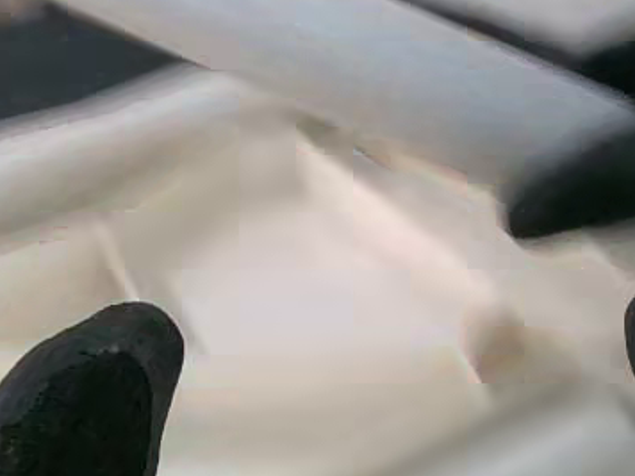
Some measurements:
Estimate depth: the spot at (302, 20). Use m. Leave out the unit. 0.133
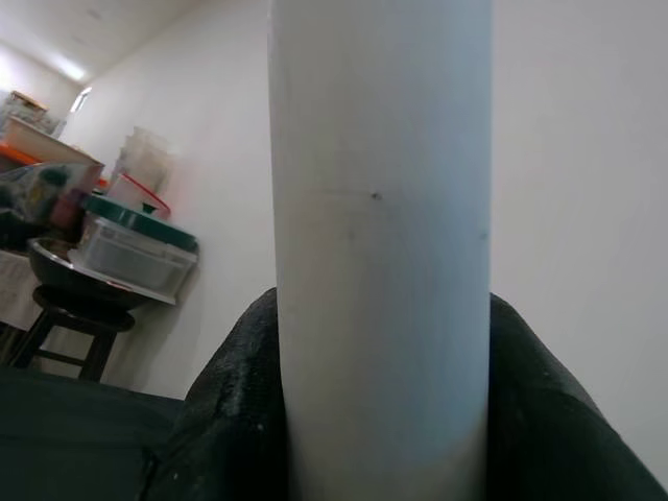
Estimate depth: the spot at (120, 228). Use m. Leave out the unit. 0.898
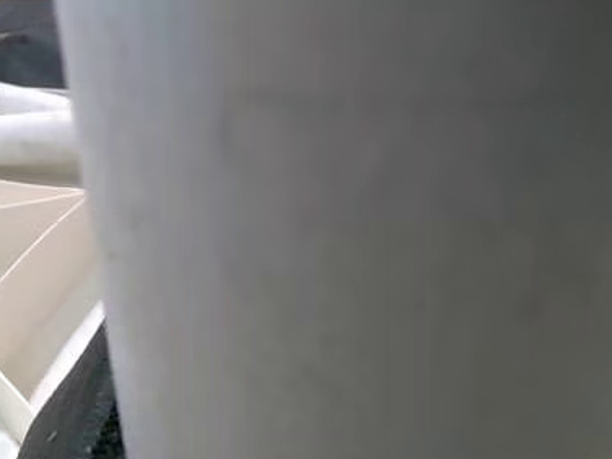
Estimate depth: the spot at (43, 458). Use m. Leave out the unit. 0.063
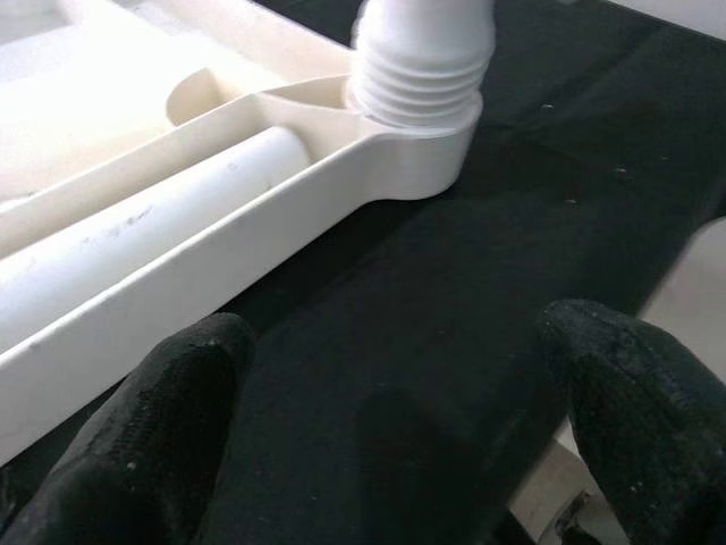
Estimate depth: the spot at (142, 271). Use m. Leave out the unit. 0.115
